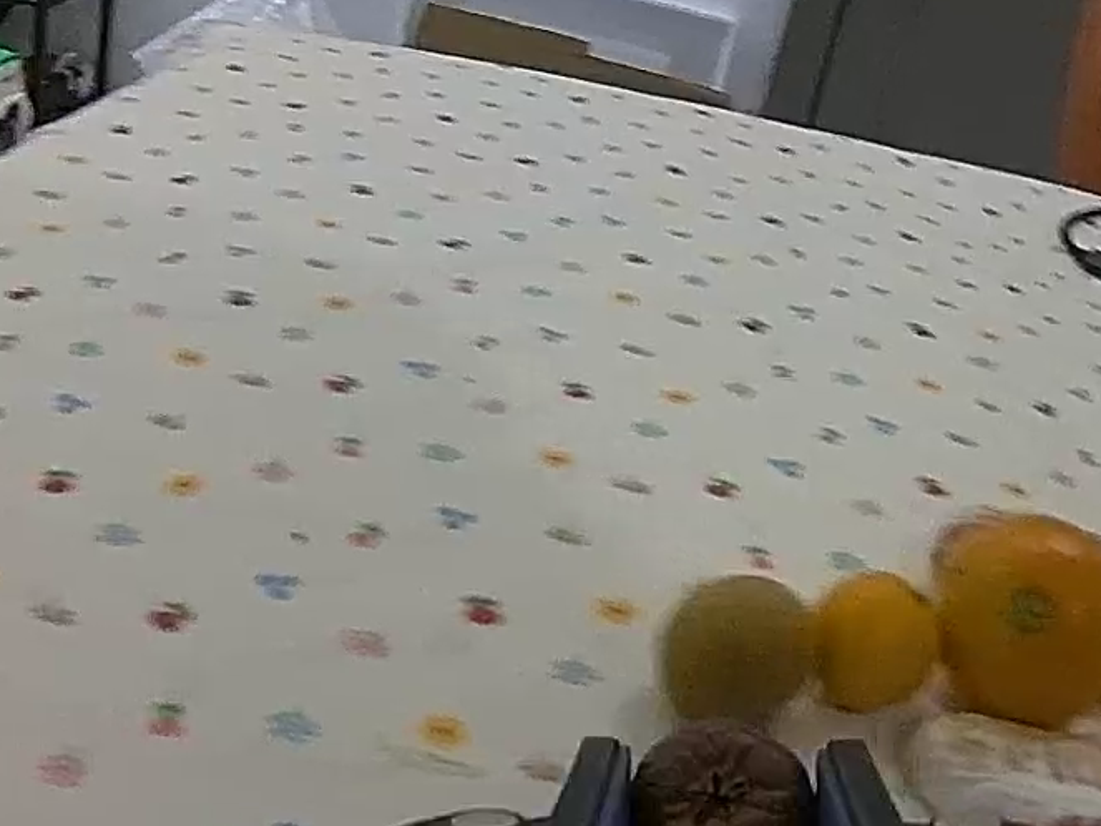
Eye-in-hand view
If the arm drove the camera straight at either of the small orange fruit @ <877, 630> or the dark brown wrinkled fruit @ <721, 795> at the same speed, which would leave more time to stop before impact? The small orange fruit.
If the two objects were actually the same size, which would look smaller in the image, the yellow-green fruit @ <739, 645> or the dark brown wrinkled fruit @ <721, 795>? The yellow-green fruit.
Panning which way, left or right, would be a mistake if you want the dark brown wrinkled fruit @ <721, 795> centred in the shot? Left.
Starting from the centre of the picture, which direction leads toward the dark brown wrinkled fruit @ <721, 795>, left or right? Right.
